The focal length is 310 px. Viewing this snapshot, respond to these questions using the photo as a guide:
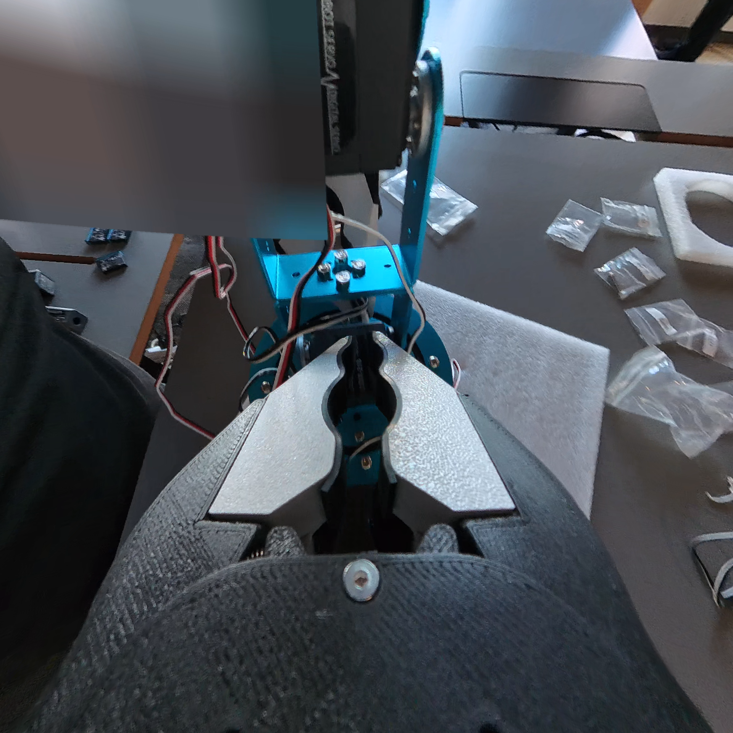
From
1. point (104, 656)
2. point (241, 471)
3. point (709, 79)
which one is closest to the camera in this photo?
point (104, 656)

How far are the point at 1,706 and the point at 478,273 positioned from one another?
47.9 centimetres

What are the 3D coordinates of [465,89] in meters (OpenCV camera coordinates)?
(0.132, -0.368, 0.408)

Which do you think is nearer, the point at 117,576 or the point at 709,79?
the point at 117,576

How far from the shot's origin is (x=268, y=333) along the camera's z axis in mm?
182

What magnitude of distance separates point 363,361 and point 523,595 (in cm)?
11.3

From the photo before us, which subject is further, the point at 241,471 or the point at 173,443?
the point at 173,443

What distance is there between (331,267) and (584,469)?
9.89 inches

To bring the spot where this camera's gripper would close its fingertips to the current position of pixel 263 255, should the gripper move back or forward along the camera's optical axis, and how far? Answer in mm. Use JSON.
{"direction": "back", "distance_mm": 30}

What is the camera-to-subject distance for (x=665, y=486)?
0.801 ft

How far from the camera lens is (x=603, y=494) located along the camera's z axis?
24.0cm

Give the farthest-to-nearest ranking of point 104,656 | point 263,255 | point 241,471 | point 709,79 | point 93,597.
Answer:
point 709,79, point 93,597, point 263,255, point 241,471, point 104,656

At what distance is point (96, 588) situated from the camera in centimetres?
22.3

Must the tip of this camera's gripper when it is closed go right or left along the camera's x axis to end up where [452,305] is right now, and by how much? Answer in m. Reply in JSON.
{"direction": "right", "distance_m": 0.083}

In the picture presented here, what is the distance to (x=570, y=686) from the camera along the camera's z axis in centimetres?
4.0

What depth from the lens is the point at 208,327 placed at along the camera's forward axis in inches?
10.90

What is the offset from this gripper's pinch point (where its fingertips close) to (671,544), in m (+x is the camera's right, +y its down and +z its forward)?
(0.230, 0.146, 0.077)

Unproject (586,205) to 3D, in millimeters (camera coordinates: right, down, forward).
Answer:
(245, -180, 343)

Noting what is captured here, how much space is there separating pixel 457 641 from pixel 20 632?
0.287 meters

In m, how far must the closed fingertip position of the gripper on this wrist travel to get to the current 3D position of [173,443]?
0.189

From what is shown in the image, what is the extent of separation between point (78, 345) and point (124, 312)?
50.2 centimetres

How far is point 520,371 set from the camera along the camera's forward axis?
0.269m

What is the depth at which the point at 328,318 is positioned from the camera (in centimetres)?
12.8

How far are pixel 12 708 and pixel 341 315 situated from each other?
0.347 m

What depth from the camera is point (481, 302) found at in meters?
0.296

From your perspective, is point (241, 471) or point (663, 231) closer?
point (241, 471)

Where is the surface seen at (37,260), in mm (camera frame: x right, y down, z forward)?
(-754, -244, 706)
